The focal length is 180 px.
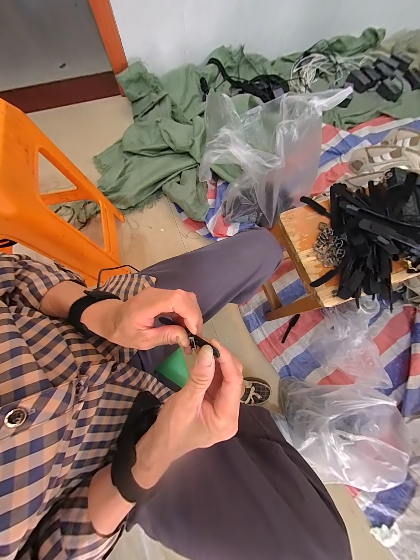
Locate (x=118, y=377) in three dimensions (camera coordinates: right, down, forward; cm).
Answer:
(-12.8, 13.6, 25.6)

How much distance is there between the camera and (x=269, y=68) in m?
1.136

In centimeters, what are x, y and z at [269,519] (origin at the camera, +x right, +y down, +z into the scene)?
(7.7, 31.1, 23.9)

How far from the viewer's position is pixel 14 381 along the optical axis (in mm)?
150

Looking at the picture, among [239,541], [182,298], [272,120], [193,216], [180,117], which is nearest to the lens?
[182,298]

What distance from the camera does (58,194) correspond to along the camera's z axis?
26.37 inches

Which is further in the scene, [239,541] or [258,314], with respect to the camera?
[258,314]

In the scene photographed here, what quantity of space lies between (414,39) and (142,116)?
1781mm

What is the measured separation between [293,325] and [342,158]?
35.38 inches

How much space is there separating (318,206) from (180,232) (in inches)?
22.14

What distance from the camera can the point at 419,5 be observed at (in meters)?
1.091

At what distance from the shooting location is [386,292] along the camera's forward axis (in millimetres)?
360

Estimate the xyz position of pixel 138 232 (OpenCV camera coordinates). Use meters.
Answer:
(-0.316, -0.210, 0.810)

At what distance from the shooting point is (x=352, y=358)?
612 millimetres

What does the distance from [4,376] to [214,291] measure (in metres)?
0.278

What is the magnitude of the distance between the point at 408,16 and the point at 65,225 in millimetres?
2253

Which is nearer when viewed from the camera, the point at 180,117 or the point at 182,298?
the point at 182,298

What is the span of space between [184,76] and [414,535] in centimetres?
207.5

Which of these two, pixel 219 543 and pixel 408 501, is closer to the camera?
pixel 219 543

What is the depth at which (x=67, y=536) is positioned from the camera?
0.184m

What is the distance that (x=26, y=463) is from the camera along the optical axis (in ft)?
0.439

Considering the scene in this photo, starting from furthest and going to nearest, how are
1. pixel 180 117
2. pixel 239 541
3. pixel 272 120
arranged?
pixel 180 117 → pixel 272 120 → pixel 239 541

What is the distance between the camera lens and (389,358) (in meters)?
0.706
